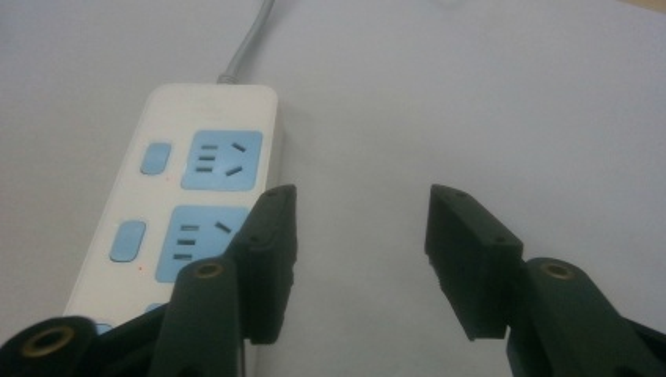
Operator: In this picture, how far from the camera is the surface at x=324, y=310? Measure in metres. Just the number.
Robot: 0.157
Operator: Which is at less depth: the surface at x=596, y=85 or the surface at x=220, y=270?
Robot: surface at x=220, y=270
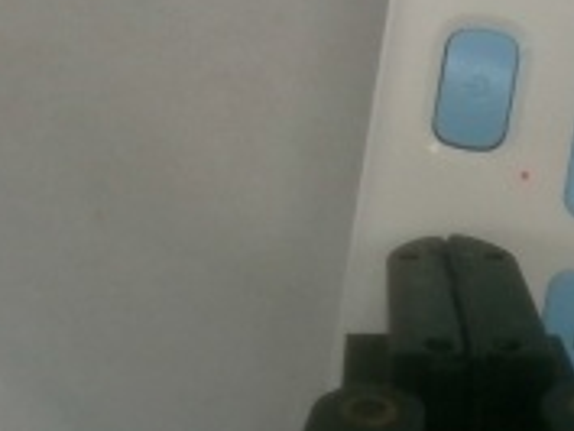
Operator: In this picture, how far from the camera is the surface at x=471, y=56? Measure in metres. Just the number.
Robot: 0.106
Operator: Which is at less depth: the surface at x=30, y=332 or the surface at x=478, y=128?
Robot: surface at x=478, y=128
